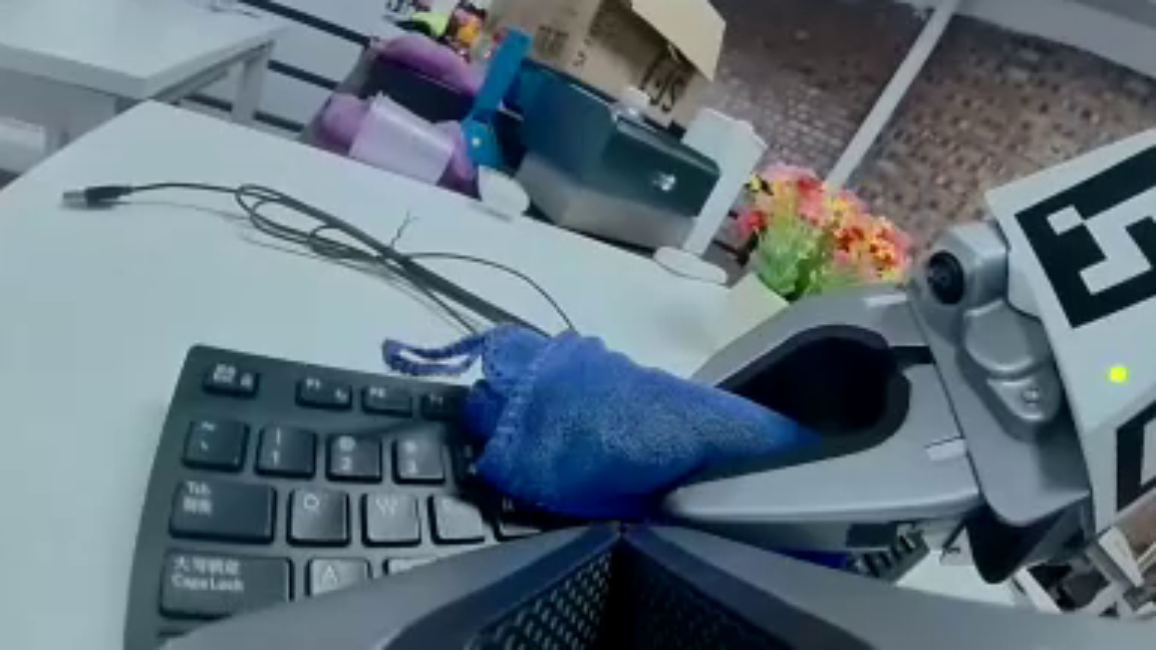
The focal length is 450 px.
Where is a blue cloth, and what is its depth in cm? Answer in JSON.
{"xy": [588, 434], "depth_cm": 12.4}
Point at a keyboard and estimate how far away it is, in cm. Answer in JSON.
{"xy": [293, 476], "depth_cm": 10.2}
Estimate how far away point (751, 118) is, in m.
2.926
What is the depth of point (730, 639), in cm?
6.6
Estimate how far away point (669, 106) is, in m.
1.022
